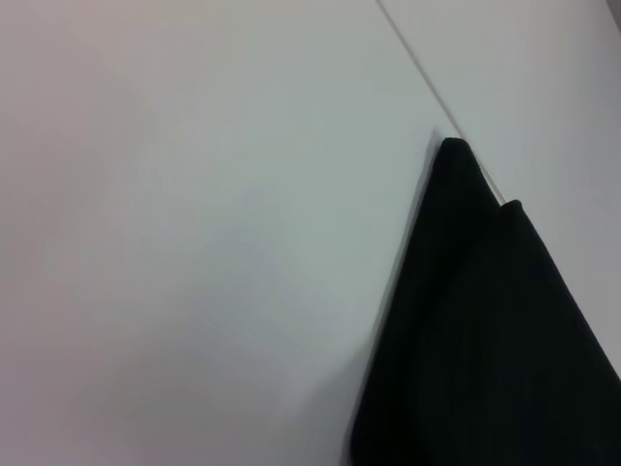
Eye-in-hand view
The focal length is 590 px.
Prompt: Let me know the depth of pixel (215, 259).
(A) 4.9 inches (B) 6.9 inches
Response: B

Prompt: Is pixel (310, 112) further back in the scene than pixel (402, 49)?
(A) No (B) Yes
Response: A

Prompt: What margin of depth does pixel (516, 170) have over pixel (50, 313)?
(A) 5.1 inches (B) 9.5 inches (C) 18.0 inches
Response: B

